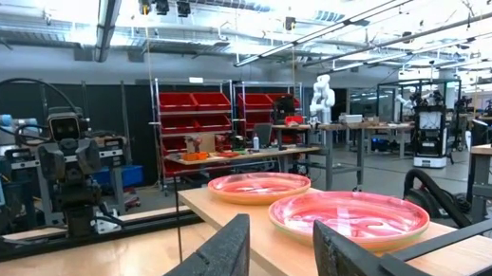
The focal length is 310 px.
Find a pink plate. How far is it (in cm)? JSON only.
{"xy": [377, 219], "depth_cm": 31.5}
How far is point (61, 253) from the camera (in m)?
0.63
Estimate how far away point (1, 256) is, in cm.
60.0
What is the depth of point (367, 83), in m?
5.65
